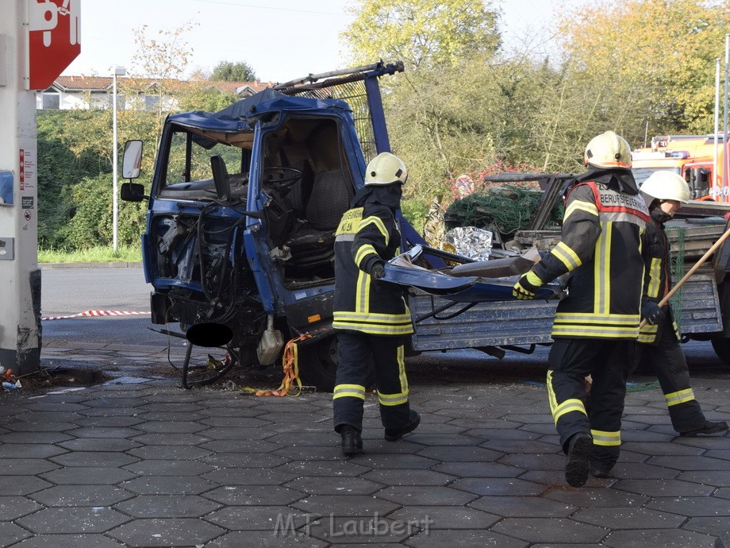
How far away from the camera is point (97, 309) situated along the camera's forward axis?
13548 mm

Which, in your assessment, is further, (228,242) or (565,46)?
(565,46)

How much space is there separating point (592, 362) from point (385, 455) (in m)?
1.28

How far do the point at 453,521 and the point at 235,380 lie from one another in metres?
4.00

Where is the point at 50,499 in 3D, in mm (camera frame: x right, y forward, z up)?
(-1475, 4486, -1054)

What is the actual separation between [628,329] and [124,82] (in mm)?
27737

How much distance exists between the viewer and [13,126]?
7.60 metres

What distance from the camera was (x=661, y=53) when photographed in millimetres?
36486

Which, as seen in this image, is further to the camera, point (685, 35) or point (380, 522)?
point (685, 35)

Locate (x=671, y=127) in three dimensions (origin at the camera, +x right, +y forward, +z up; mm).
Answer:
(11289, 35518, 5390)

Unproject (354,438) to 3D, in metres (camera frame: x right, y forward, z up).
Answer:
(-0.06, 5.34, -0.91)

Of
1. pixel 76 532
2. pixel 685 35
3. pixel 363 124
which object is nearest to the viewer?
pixel 76 532

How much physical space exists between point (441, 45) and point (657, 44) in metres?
8.34

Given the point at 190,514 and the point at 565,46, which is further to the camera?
the point at 565,46

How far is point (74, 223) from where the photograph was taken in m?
29.8

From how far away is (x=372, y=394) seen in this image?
7.25m

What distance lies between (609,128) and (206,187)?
20059 millimetres

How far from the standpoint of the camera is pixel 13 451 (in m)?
5.40

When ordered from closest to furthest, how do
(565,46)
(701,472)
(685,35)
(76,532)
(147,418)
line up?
(76,532), (701,472), (147,418), (565,46), (685,35)

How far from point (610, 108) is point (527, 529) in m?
23.1

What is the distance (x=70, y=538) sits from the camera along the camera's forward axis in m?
3.94

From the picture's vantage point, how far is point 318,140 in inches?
306

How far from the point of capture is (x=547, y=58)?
27.0 metres
